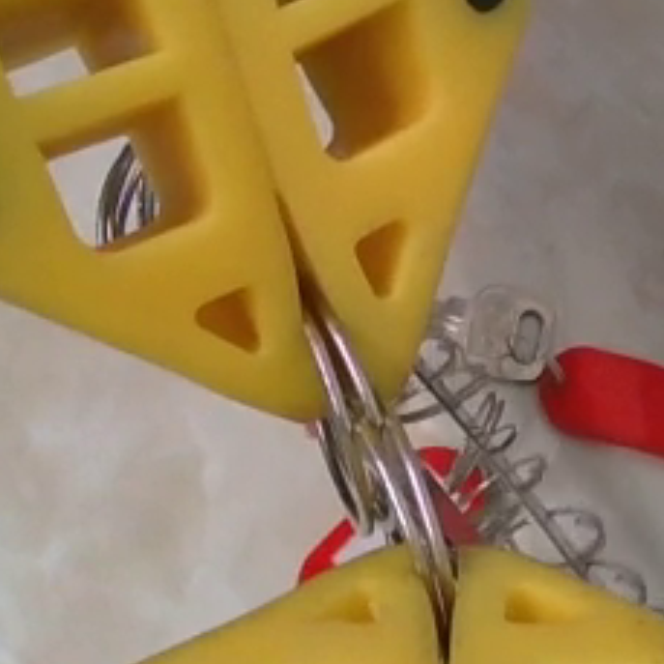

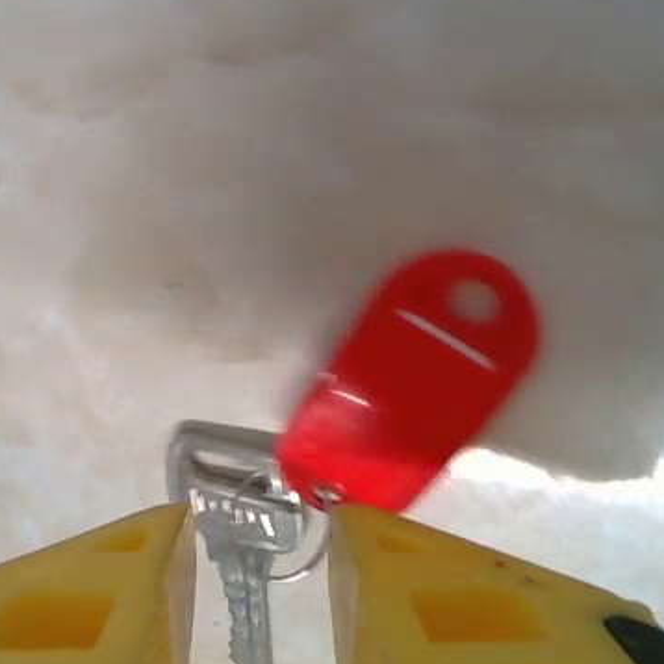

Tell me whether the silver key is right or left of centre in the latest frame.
left
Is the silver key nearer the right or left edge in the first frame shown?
right
